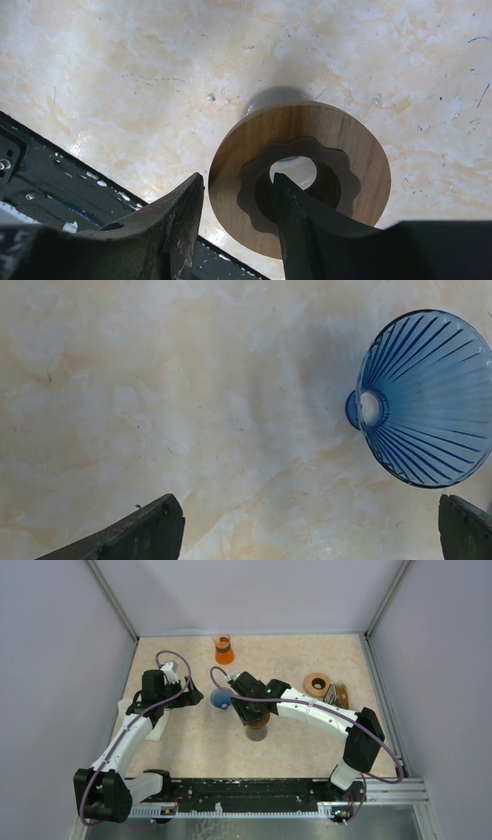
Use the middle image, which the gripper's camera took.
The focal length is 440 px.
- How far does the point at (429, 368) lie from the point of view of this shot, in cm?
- 25.8 cm or so.
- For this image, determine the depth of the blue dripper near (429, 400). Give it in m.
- Roughly 0.268 m.
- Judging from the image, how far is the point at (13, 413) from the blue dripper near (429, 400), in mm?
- approx 240 mm
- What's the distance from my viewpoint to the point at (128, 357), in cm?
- 27.0 cm from the camera.
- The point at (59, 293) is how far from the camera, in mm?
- The depth is 264 mm.
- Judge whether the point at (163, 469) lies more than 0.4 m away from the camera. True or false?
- False
